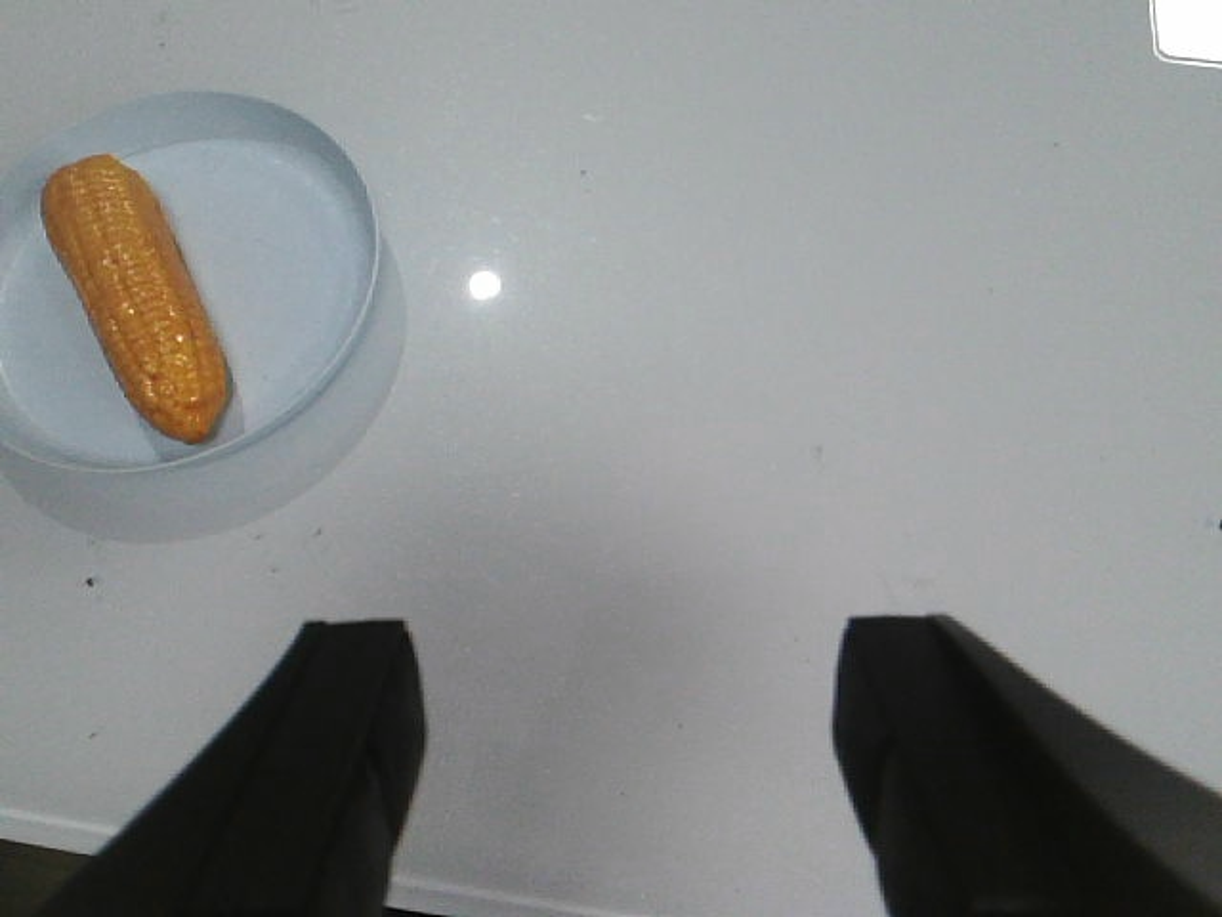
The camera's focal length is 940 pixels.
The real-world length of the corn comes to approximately 5.0 inches.
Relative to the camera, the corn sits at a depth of 14.7 inches.
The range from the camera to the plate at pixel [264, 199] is 16.8 inches.
